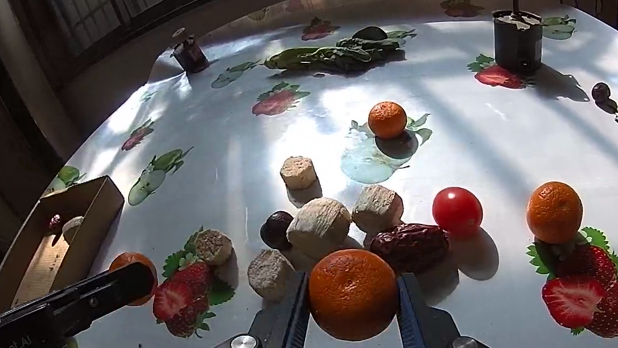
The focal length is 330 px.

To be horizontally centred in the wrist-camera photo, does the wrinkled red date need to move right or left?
Left.
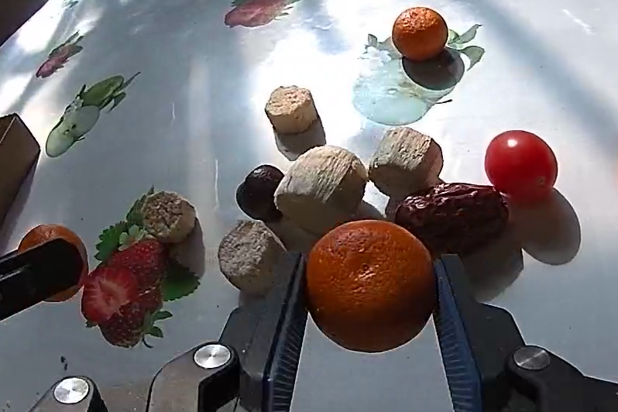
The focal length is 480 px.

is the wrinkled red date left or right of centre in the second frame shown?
Right.
